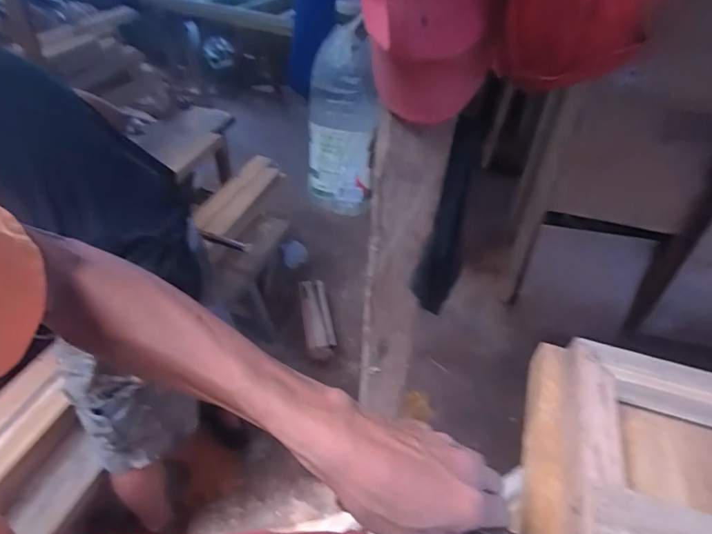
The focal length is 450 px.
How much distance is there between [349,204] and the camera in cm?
63.4

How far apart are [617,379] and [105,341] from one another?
1.607 feet

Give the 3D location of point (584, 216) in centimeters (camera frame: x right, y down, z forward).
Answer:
(90.8, -20.3, 176.3)

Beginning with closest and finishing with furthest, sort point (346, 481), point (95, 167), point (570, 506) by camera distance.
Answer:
point (346, 481) → point (570, 506) → point (95, 167)

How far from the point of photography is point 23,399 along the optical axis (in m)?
1.071

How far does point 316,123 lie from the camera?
572 mm

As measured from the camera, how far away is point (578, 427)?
0.424 m

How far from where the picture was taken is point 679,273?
1.706 meters

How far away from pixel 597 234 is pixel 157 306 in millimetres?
1756

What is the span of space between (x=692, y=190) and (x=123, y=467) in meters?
1.946

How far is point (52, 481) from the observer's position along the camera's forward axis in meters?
1.061

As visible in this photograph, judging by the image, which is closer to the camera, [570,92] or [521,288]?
[570,92]

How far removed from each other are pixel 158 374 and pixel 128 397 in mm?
708

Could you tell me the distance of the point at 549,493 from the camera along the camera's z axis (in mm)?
422

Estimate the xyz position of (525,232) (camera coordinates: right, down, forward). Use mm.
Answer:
(785, -159, 2055)

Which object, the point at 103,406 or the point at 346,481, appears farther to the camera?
the point at 103,406

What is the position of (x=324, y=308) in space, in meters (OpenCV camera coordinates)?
(-0.131, 0.169, 1.880)

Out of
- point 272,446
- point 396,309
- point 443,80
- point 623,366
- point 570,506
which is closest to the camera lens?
point 570,506

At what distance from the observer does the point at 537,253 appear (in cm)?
178.1

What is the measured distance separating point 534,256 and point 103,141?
1534 millimetres

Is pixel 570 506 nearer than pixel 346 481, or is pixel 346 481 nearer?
pixel 346 481

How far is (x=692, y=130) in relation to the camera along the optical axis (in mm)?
1455

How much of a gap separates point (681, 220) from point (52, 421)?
207.0cm
